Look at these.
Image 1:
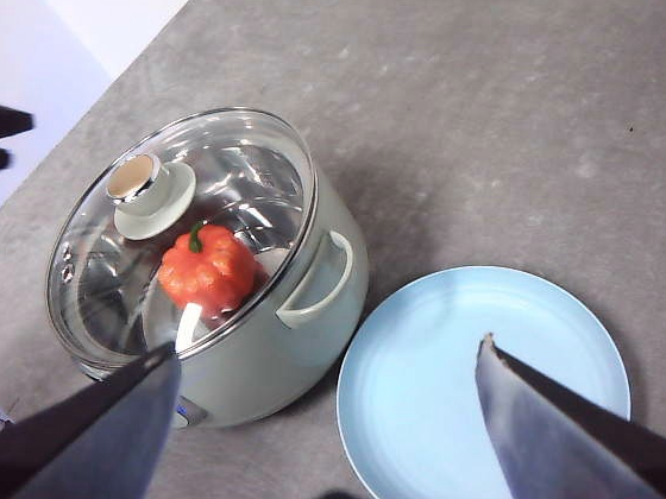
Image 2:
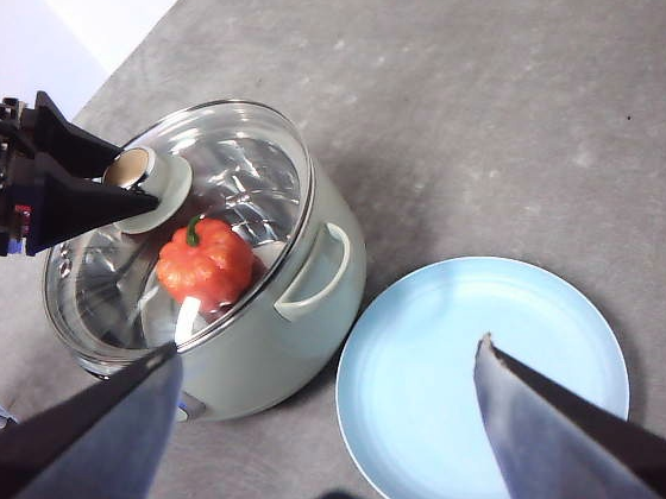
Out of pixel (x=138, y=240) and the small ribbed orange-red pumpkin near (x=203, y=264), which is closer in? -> small ribbed orange-red pumpkin near (x=203, y=264)
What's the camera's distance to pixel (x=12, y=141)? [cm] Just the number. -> 35.1
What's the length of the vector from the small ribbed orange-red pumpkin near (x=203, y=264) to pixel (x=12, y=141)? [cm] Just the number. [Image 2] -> 15.5
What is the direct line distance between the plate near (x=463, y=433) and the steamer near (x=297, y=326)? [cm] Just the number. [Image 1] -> 14.2
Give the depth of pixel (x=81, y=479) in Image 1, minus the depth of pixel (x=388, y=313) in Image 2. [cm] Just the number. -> -35.6
